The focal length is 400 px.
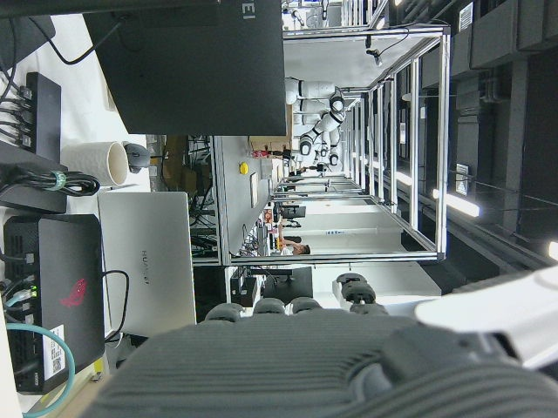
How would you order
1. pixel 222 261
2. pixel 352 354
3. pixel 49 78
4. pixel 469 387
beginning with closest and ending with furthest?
pixel 469 387 < pixel 352 354 < pixel 49 78 < pixel 222 261

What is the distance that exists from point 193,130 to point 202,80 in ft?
0.435

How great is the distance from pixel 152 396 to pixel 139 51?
71.8cm

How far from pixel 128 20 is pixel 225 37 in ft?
0.507

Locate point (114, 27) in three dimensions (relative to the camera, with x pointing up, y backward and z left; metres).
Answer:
(0.299, -0.653, 0.268)

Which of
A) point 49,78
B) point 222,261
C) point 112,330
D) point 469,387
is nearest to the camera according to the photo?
point 469,387

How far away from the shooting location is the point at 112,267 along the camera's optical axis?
85.0 centimetres

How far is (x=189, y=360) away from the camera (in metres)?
0.092

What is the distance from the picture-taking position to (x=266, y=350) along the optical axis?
92mm

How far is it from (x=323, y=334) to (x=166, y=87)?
0.738 metres

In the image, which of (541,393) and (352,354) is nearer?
(541,393)

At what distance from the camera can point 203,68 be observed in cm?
71.2

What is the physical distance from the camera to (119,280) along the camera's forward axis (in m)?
0.855

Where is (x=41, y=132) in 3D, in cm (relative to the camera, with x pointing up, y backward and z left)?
(13.1, -66.5, 39.4)

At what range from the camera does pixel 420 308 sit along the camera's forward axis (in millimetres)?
100

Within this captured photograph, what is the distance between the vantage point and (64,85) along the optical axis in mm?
712

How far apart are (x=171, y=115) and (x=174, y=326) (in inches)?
17.43

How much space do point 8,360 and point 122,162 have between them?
0.377 metres

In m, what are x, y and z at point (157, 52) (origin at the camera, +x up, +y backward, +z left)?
(0.273, -0.690, 0.210)

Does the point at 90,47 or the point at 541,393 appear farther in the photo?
the point at 90,47

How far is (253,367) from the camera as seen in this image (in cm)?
8.7

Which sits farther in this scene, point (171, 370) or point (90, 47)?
point (90, 47)

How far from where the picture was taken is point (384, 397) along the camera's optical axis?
69mm
